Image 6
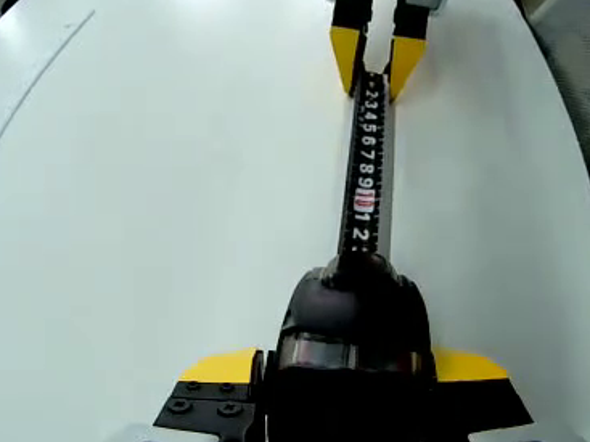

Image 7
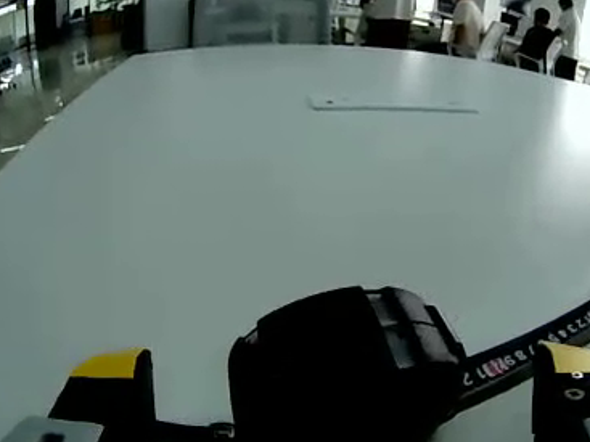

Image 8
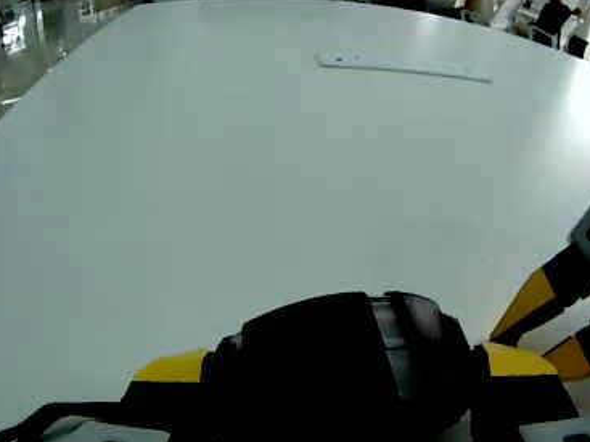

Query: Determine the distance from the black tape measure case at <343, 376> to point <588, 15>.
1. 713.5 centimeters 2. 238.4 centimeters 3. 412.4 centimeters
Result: 3
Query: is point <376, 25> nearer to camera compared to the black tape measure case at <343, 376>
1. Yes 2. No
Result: 2
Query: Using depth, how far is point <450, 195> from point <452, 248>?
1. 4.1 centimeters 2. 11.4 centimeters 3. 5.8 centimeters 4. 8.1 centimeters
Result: 3
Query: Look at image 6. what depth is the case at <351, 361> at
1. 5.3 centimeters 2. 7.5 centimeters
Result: 2
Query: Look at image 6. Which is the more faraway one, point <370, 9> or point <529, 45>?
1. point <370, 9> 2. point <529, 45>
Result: 2
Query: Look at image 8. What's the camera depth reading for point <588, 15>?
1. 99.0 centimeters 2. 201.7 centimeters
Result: 2
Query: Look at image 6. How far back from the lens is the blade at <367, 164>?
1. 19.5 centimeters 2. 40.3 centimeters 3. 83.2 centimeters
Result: 1
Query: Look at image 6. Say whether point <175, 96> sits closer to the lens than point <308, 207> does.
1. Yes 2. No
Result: 2
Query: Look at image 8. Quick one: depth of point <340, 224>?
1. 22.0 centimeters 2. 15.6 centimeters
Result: 1
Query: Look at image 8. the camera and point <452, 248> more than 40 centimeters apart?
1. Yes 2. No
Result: 2
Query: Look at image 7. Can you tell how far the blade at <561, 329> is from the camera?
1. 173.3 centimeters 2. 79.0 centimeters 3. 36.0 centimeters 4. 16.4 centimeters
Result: 4
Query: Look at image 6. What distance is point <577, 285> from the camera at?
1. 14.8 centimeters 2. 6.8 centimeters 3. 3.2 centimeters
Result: 1
